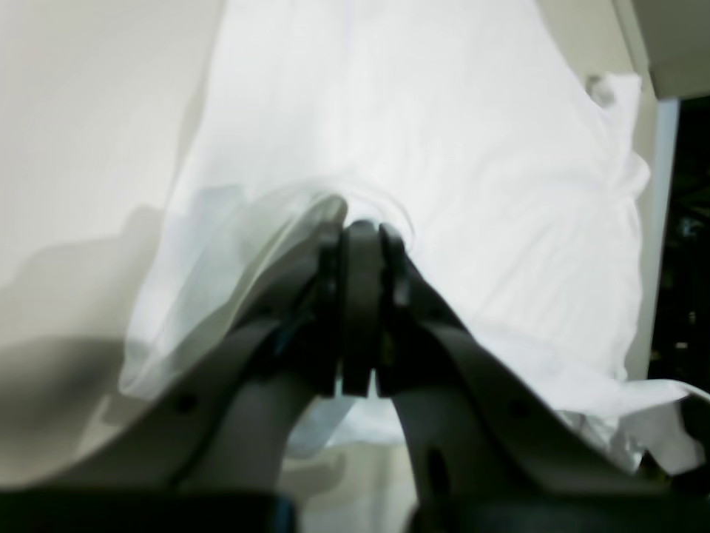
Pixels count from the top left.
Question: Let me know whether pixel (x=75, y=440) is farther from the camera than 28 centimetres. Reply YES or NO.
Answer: NO

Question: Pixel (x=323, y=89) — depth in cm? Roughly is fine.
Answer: It's roughly 18 centimetres from the lens.

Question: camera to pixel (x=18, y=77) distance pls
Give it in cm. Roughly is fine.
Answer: That's 11 centimetres.

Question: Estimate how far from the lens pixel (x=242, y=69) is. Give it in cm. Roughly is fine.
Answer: About 16 centimetres from the camera.

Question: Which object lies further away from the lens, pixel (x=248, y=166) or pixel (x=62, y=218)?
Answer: That would be pixel (x=248, y=166).

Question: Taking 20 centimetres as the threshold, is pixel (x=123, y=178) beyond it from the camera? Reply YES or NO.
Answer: NO

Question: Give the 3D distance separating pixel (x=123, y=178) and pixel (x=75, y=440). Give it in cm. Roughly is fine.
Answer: About 8 centimetres.

